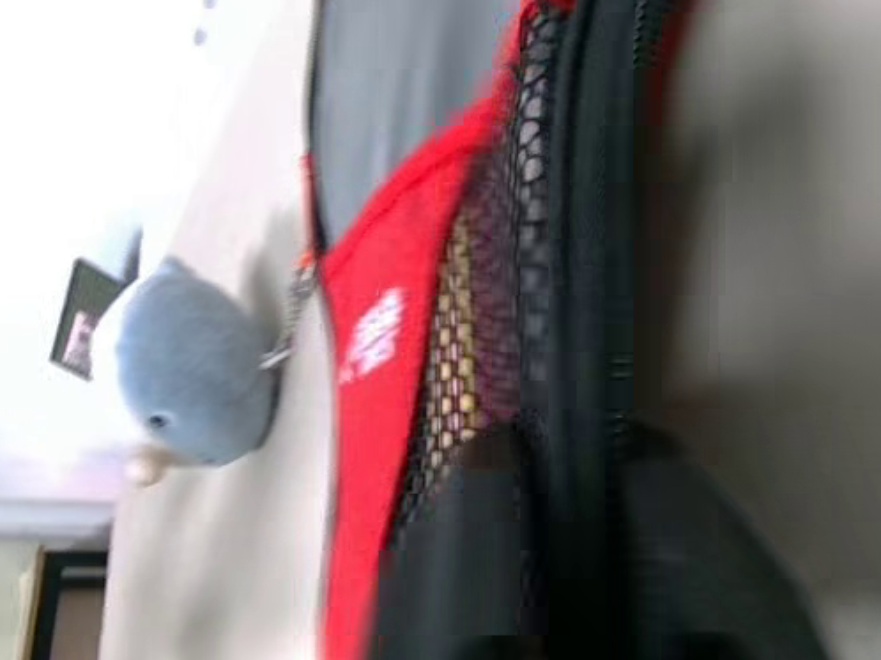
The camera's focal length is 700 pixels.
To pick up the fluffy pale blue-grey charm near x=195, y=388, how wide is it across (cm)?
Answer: 8.9 centimeters.
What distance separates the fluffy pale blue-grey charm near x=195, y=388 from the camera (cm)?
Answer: 30.2 centimeters.
